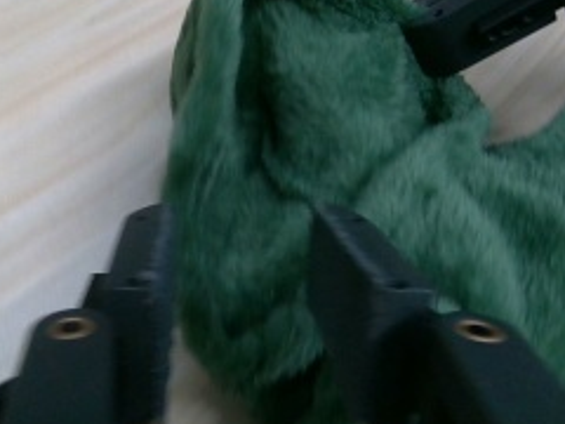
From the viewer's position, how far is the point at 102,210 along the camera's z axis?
0.16 m

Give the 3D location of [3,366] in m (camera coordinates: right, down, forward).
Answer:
(-0.077, 0.043, 0.130)

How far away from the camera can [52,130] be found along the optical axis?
0.17 metres

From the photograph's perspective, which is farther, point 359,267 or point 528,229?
point 528,229

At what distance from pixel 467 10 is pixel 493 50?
0.052ft

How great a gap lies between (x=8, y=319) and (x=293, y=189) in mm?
90

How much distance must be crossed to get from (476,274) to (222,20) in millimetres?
86

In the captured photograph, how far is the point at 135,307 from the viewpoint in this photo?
0.238 ft

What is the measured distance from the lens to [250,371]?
11.6 cm

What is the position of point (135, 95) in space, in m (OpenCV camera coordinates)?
(-0.058, -0.046, 0.194)

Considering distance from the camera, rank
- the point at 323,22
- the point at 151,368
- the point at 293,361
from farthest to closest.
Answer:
the point at 323,22 → the point at 293,361 → the point at 151,368

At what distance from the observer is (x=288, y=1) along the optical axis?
15.9 centimetres

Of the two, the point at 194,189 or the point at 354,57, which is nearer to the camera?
the point at 194,189

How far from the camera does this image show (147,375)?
2.92 inches

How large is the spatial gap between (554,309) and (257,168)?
8.2cm

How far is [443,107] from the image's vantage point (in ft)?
0.58

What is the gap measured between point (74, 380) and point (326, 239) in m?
0.05

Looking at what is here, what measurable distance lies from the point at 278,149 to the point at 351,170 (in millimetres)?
21

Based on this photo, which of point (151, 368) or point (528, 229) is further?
point (528, 229)

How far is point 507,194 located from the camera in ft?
0.51

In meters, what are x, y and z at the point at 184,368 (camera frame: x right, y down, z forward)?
(-0.028, 0.045, 0.144)

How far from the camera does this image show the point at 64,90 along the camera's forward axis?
0.19 metres

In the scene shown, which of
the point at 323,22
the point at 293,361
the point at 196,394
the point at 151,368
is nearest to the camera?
the point at 151,368
